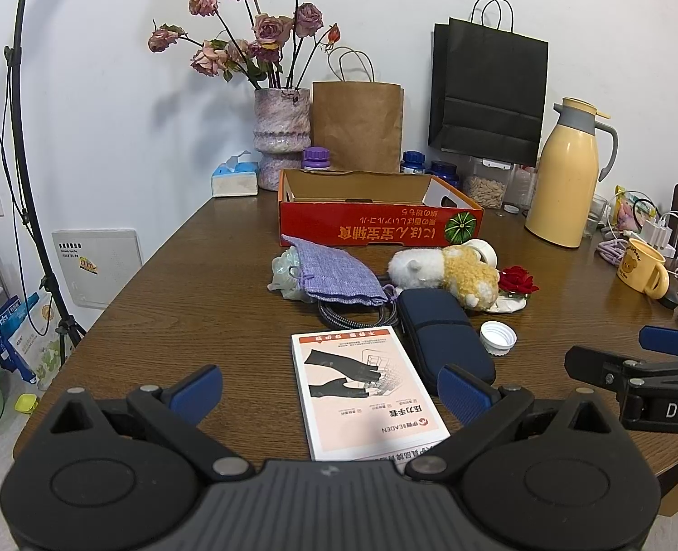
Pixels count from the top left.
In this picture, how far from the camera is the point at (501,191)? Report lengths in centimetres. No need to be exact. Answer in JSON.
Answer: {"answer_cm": 74}
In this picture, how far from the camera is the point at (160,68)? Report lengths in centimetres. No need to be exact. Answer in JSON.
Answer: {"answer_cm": 68}
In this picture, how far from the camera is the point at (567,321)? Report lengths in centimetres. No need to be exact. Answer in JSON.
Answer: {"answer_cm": 37}
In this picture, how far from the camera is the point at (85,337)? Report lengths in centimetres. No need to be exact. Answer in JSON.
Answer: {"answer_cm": 29}
